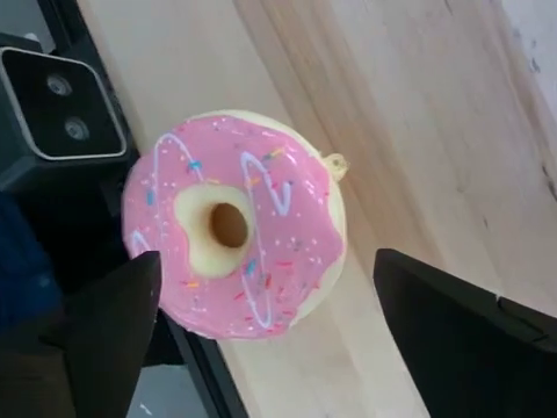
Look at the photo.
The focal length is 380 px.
### Work out how far the pink-frosted donut at x=234, y=221 is from the camera's viewpoint.
(A) 13.4 cm (B) 59.6 cm (C) 28.3 cm
A

### Say the depth of the point at x=282, y=326.
(A) 32.7 cm (B) 12.3 cm (C) 20.1 cm
B

### How far away from the viewer does the point at x=230, y=272 sit?
(A) 22.5 cm (B) 12.5 cm
B

### At what distance from the camera does the point at x=313, y=127 appear?
(A) 6.9 cm (B) 13.9 cm
B

### Out of the point at x=426, y=401 and the point at x=418, y=29, which one is the farther away?
(A) the point at x=426, y=401 (B) the point at x=418, y=29
B

### What's the length of the vector from the pink-frosted donut at x=234, y=221 to the point at x=313, y=127?
(A) 4.4 cm (B) 6.3 cm
A

